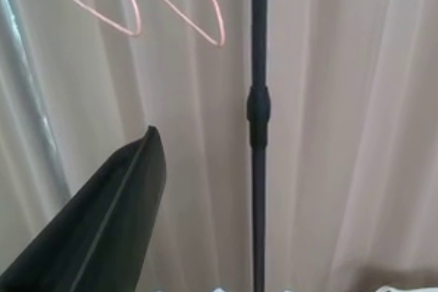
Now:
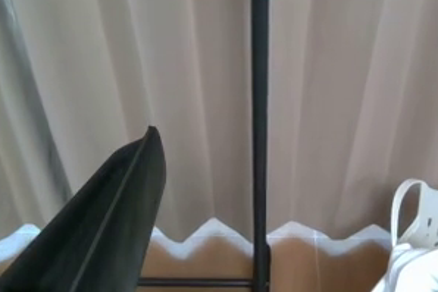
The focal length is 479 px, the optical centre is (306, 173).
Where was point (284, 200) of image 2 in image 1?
[280, 272]
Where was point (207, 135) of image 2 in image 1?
[213, 228]
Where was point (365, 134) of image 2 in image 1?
[348, 231]
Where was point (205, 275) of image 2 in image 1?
out of view
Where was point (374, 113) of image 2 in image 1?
[355, 216]
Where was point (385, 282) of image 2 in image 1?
out of view
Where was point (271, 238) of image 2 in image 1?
out of view
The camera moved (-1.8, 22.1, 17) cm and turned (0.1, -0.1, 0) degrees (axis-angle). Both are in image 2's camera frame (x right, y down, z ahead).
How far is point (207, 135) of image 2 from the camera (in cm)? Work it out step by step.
Match in image 1: (213, 228)
Lens distortion: small
Corrected for the turn = (213, 228) rotated by (-0.1, 0.1, 0) degrees = (214, 229)
Shift in y = 229 - 135 = 94 px
Pixels from centre = 229 - 173 = 56 px
Depth = (focal length × move down - pixels from centre × move ahead) / shift = (479 × 22.1 - 56 × 17) / 94 = (10585.9 - 952) / 94 = 9633.9 / 94 = 102.5 cm
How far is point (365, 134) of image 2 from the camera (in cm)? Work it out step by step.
Match in image 1: (348, 231)
Lens distortion: small
Corrected for the turn = (348, 231) rotated by (-0.1, 0.1, 0) degrees = (349, 232)
Shift in y = 232 - 134 = 98 px
Pixels from centre = 232 - 173 = 59 px
Depth = (focal length × move down - pixels from centre × move ahead) / shift = (479 × 22.1 - 59 × 17) / 98 = (10585.9 - 1003) / 98 = 9582.9 / 98 = 97.8 cm
